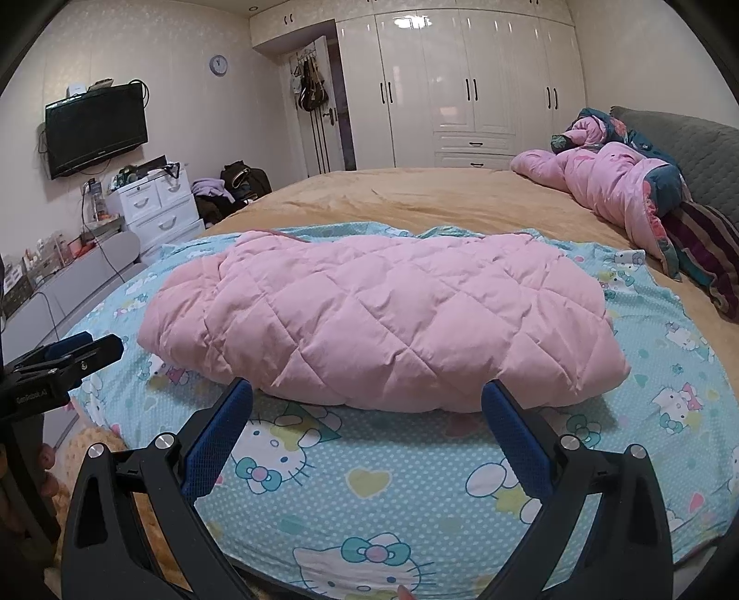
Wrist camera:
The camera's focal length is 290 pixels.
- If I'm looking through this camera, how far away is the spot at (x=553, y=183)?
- 106.5 cm.
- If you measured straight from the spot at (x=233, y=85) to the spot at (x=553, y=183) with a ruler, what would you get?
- 285.1 cm.
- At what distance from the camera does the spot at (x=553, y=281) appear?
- 24.9 cm.
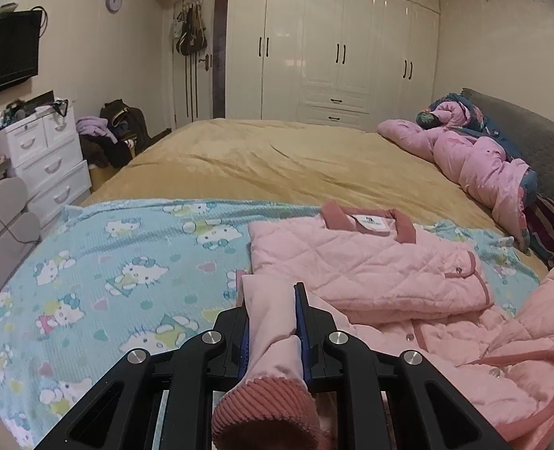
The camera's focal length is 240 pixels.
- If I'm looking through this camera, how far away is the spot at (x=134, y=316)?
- 32.2 cm.
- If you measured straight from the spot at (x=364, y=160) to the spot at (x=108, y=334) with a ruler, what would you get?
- 112.5 cm.
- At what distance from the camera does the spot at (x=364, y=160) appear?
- 105.7 cm.
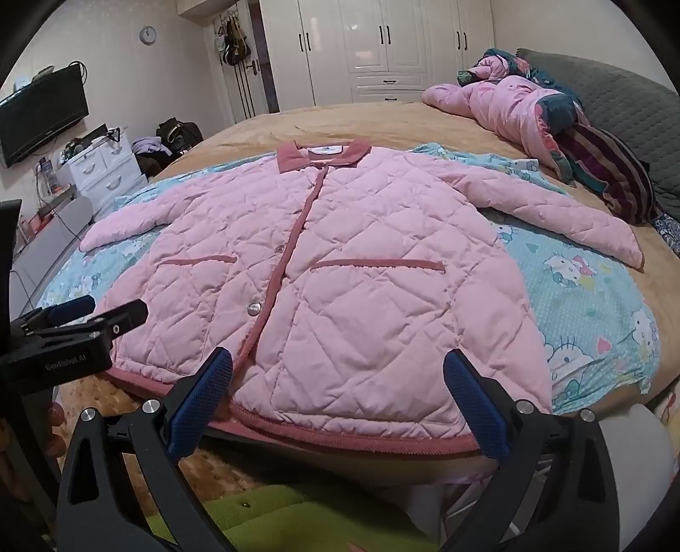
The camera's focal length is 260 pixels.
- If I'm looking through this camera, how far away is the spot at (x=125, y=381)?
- 20.9 cm.
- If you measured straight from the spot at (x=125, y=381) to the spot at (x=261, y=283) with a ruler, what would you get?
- 20.9 cm.
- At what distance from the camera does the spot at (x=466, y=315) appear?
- 20.6 cm.
